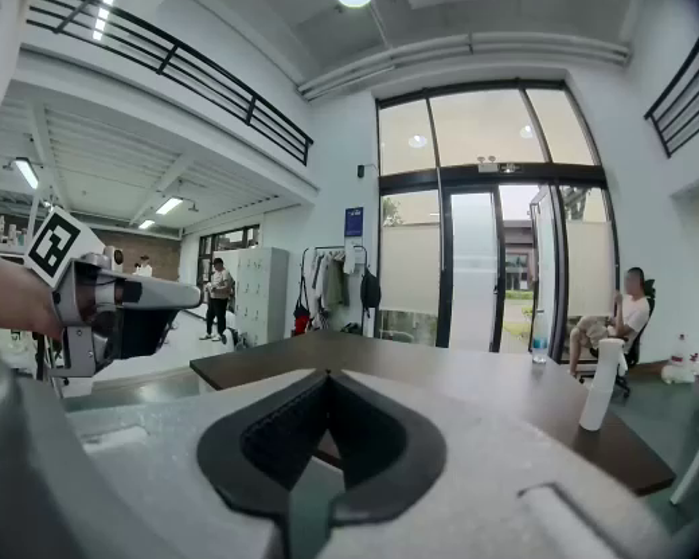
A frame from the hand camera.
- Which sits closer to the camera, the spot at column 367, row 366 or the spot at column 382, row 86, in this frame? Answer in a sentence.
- Of the spot at column 367, row 366 and the spot at column 382, row 86, the camera is closer to the spot at column 367, row 366.
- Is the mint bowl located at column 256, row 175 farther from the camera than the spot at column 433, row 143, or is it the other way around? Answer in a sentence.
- The camera can't see the mint bowl from here.
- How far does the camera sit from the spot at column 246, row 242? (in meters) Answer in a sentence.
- In camera coordinates, the spot at column 246, row 242 has a depth of 4.3 m.
